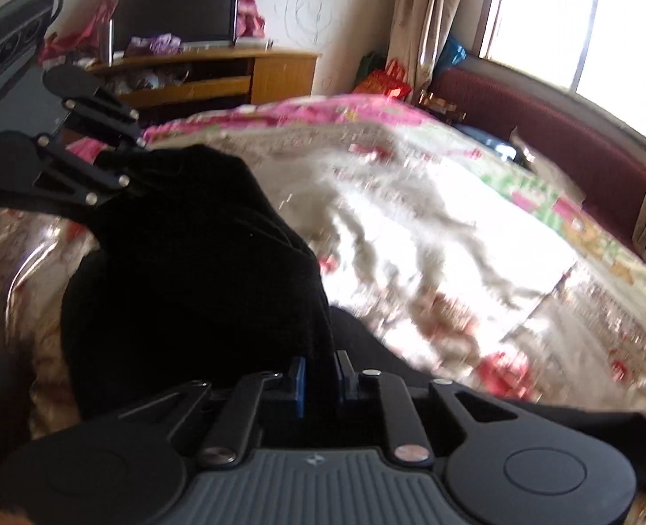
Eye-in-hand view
Estimate the distance from the camera to pixel column 220, row 17. Measure in feet.
Answer:
Around 4.0ft.
What's the camera depth reading for pixel column 306, row 83 in feet?
Answer:
Around 4.7ft.
is pixel column 500, row 463 closer than 0.3ft to the camera
Answer:
Yes.
the depth at pixel column 377, row 175 in feet?
Answer:
Around 2.0ft.
How far is pixel column 500, row 463 away from pixel column 220, row 17 in feet?
Answer:
Around 5.9ft.
Given pixel column 497, row 273 and pixel column 440, row 60, return the one farther from the camera.
Answer:
Pixel column 440, row 60.
Could you work out the distance between pixel column 497, row 273 and pixel column 440, row 60 in feet?
Answer:
Around 6.6ft.
